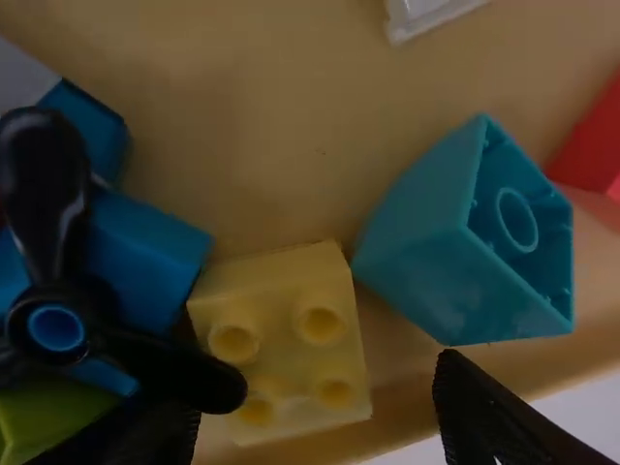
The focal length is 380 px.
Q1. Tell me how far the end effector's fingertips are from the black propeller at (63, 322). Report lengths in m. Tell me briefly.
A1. roughly 0.058 m

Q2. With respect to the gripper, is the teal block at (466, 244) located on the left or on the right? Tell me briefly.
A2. right

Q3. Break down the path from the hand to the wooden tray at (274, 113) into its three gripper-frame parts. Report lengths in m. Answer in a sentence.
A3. Shift 0.010 m left, 0.061 m up and 0.013 m forward.

